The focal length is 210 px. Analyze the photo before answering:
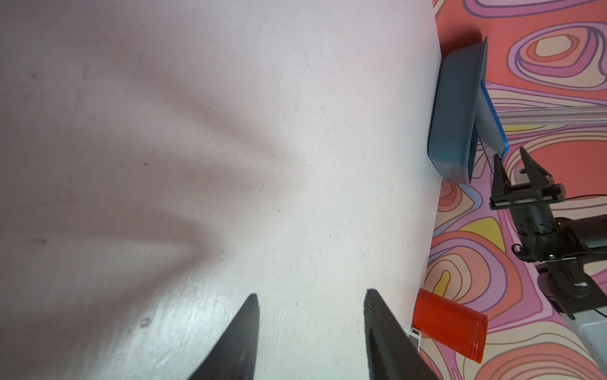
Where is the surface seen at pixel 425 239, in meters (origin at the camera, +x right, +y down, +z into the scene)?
(0.332, 0.136, 0.584)

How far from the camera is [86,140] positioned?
0.067m

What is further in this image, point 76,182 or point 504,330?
point 504,330

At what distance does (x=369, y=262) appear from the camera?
0.274 metres

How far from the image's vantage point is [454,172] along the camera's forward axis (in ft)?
1.634

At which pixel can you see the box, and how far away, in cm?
[456, 115], 40.7 cm

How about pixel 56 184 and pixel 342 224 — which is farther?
pixel 342 224

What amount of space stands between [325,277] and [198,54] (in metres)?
0.177

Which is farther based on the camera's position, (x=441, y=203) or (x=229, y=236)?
(x=441, y=203)

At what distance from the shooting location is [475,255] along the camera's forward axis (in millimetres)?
647

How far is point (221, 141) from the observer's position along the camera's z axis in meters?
0.101

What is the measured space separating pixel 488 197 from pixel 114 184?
0.860 metres

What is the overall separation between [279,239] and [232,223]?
0.039 m

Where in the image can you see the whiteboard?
(491,115)

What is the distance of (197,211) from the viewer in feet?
0.319

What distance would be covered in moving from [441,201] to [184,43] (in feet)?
2.729

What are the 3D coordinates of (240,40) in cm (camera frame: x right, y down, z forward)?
(-3.1, -6.6, 10.2)

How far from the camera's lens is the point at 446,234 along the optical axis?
0.701 metres

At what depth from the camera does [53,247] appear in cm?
6.5
